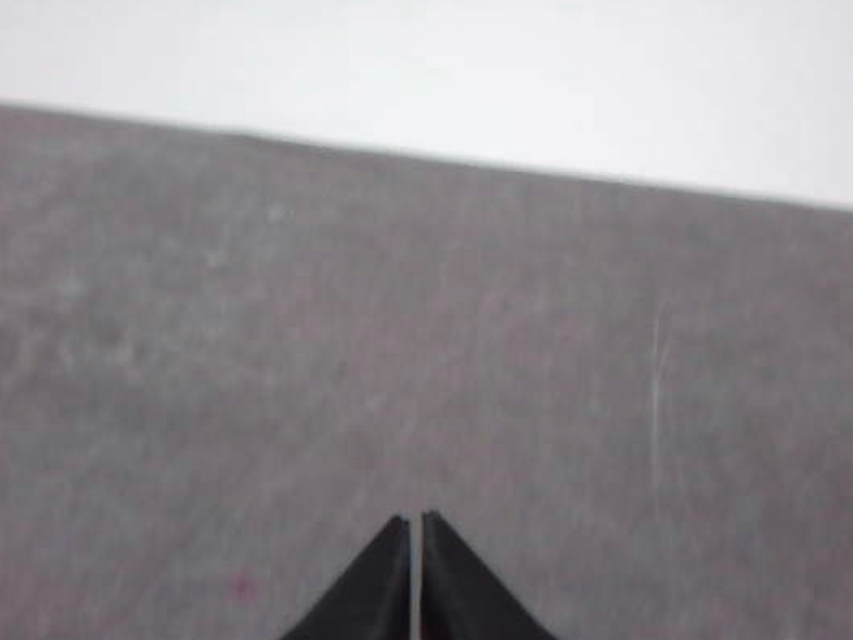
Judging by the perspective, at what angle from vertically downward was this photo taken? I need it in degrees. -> Roughly 61 degrees.
